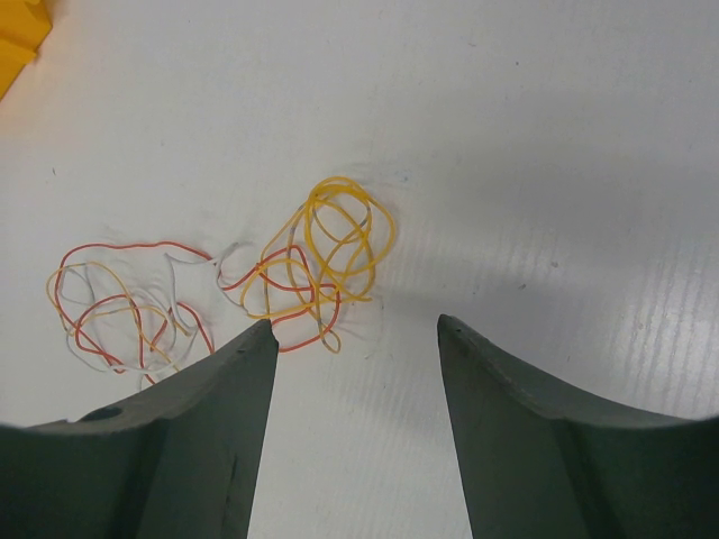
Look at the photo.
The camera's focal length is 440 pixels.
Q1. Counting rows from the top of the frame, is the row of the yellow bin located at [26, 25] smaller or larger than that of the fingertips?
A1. The row number is smaller for the yellow bin located at [26, 25].

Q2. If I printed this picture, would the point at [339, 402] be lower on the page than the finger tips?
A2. Yes.

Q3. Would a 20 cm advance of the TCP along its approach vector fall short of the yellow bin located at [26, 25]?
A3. Yes.

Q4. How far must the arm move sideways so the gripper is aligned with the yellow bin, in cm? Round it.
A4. Something like 27 cm to the left.

